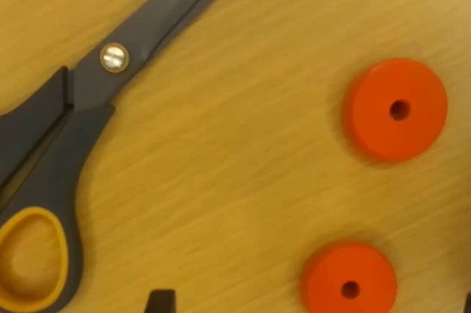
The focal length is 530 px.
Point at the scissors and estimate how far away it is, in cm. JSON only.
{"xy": [60, 117], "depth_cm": 19.2}
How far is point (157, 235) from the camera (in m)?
0.212
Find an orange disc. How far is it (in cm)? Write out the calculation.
Pixel: (397, 99)
Opposite edges: (345, 110), (447, 110)
Apparent size = 447 - 345 = 102 px
True size ≈ 3.7 cm
Depth = focal length × true size / apparent size = 530 × 3.7 / 102 = 19.2 cm
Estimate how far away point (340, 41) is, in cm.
19.8
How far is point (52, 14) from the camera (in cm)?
19.2
